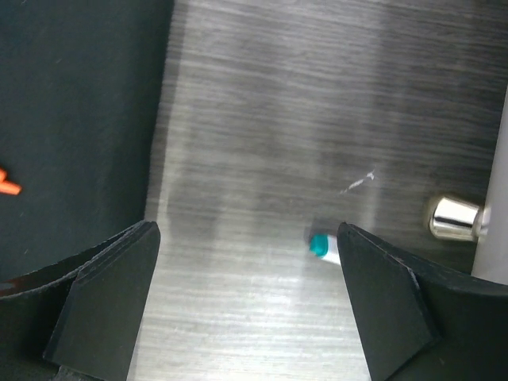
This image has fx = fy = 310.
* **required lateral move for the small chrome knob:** right
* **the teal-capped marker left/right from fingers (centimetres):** right 4
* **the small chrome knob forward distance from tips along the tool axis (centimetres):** 1
